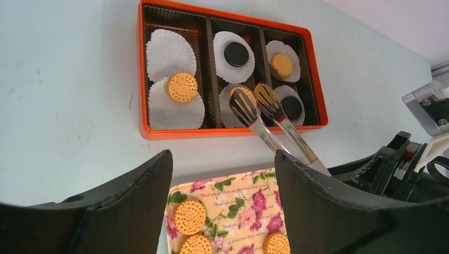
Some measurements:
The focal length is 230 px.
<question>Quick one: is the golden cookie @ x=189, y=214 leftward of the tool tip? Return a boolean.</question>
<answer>true</answer>
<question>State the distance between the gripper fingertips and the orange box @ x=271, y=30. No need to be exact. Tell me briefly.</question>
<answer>I'd put it at 35 cm.</answer>
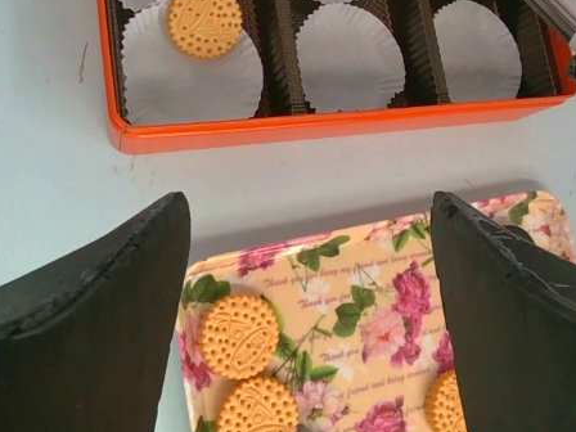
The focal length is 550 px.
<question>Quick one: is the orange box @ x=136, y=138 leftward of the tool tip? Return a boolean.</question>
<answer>true</answer>
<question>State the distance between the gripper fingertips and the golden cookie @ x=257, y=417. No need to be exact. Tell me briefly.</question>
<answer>I'd put it at 22 cm.</answer>
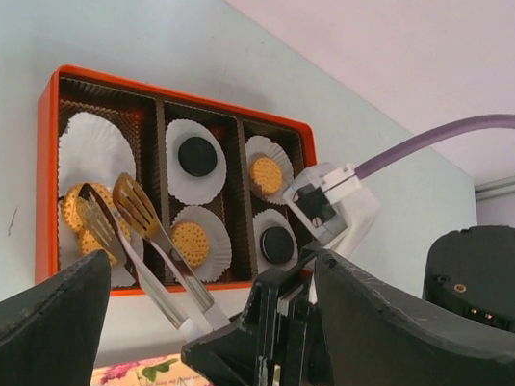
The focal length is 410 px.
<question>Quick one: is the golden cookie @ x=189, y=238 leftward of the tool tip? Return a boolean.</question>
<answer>true</answer>
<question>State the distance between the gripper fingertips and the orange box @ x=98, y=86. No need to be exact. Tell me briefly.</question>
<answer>I'd put it at 30 cm.</answer>
